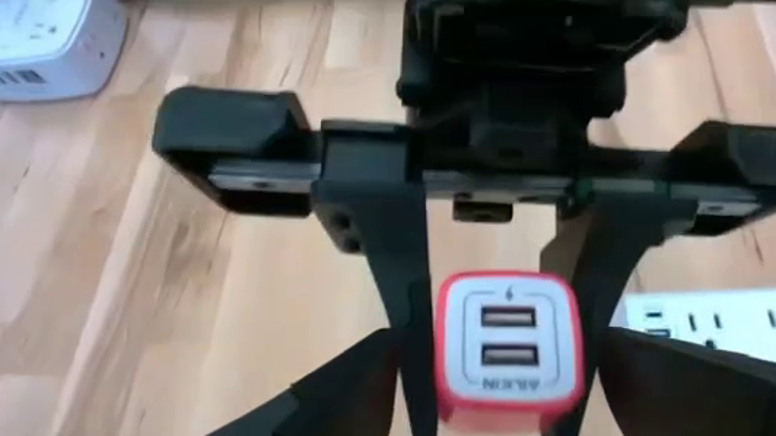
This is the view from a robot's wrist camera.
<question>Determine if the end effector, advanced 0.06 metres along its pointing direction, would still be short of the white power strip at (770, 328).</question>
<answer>Yep</answer>
